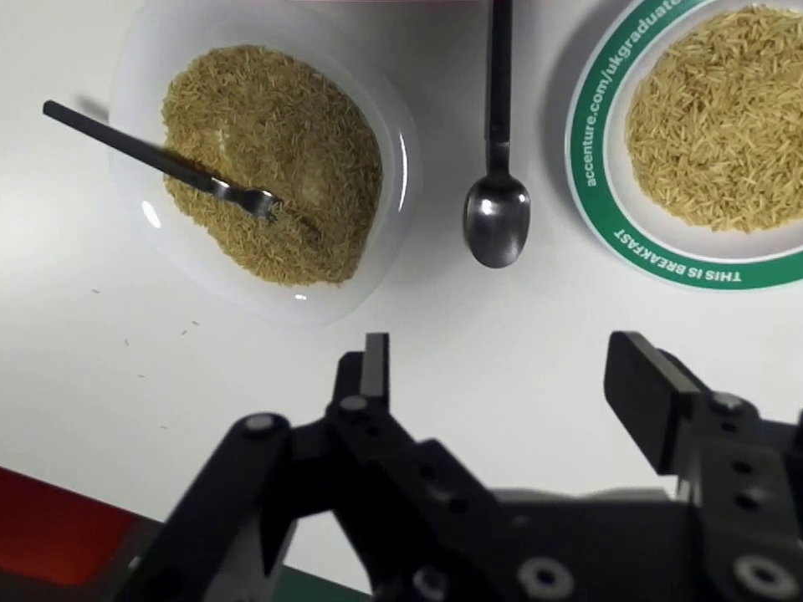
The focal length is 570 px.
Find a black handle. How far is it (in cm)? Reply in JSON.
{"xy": [106, 135], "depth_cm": 38.2}
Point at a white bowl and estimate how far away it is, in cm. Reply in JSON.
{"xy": [181, 28], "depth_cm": 35.2}
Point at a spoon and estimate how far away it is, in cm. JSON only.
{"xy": [254, 199], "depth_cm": 40.6}
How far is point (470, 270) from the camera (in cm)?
40.2
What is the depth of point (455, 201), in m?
0.380
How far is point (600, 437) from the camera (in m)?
0.436
